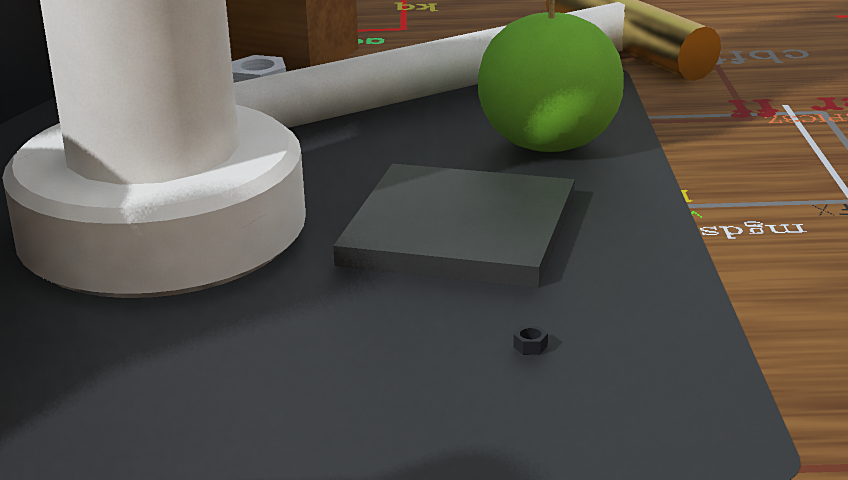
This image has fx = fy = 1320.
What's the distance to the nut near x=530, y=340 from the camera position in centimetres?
41.9 centimeters

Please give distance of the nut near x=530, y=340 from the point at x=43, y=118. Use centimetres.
30.3 centimeters

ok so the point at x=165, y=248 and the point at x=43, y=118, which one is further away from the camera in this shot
the point at x=43, y=118

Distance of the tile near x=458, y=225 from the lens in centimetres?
48.7 centimeters

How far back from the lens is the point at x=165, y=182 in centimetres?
46.3 centimeters

